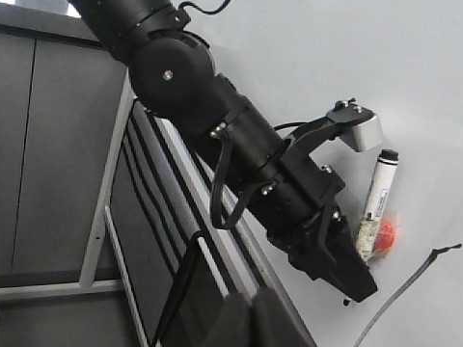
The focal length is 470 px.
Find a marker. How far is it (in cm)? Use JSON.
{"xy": [388, 162], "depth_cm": 36.7}
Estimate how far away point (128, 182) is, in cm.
95.2
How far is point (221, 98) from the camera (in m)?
0.32
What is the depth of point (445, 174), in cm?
33.8
